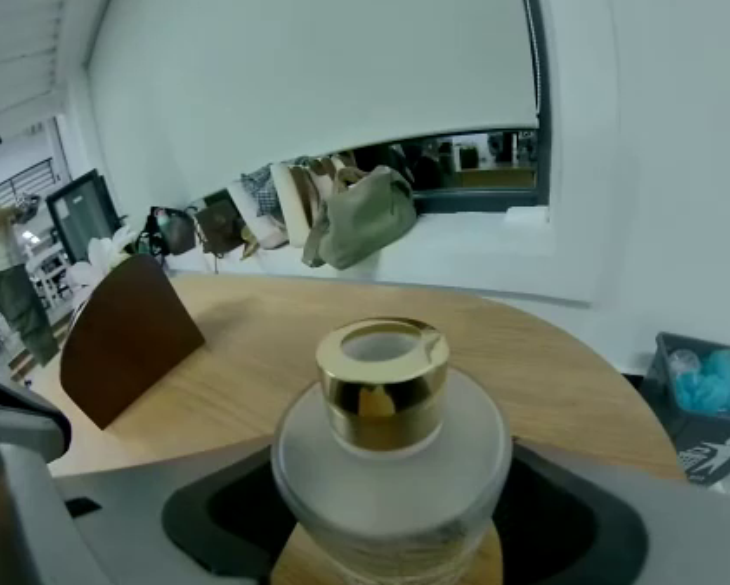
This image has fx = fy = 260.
The point at x=569, y=431 sits 11.1 cm from the camera.
The point at x=226, y=360 sits 25.3 cm from the camera.
The point at x=508, y=299 sits 51.9 cm from the camera.
The point at x=382, y=433 sits 6.1 cm from the camera.
The point at x=273, y=240 sits 84.7 cm from the camera.
